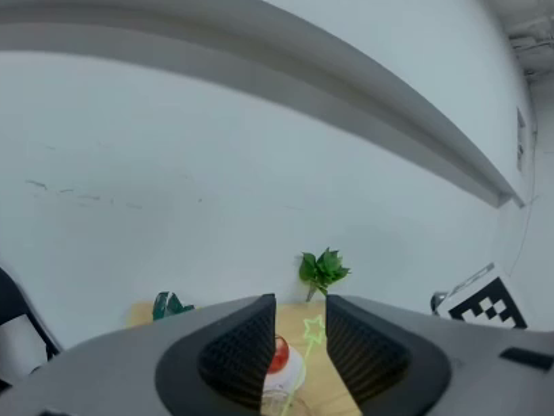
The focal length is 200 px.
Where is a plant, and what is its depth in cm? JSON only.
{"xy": [324, 271], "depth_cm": 64.0}
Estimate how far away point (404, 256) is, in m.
0.875
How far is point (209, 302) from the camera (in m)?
0.528
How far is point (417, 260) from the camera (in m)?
0.931
